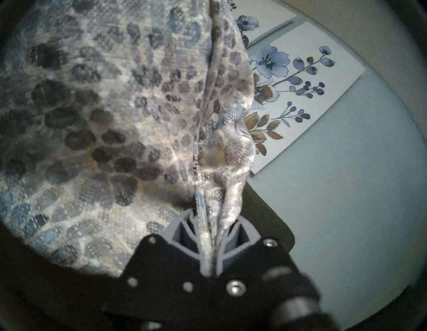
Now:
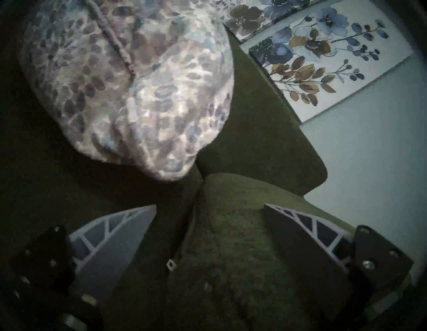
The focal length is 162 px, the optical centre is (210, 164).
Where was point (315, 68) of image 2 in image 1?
[260, 116]
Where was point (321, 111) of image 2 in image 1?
[271, 159]
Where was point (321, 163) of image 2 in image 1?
[286, 229]
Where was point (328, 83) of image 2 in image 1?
[274, 130]
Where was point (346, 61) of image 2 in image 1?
[289, 103]
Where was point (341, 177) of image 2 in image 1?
[305, 223]
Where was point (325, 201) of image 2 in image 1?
[294, 251]
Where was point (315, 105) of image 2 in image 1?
[264, 154]
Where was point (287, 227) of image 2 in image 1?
on the gripper
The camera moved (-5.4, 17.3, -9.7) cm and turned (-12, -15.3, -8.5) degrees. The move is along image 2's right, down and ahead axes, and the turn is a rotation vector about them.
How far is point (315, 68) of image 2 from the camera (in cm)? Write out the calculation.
In image 1: (260, 116)
Lens distortion: too large to triangulate
Depth ≈ 86.0 cm
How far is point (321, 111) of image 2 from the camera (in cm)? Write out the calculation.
In image 1: (271, 159)
Lens distortion: too large to triangulate
Depth ≈ 85.9 cm
